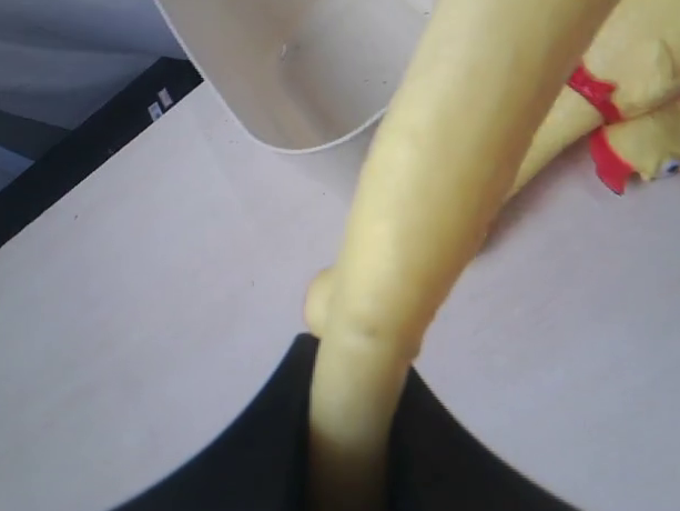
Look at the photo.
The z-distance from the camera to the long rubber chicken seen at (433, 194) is 7.7 cm.
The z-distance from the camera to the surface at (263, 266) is 43.3 cm.
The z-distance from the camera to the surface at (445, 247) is 8.0 cm.
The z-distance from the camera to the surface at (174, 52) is 70.7 cm.
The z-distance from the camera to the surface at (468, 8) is 7.2 cm.
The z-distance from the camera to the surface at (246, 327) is 42.4 cm.
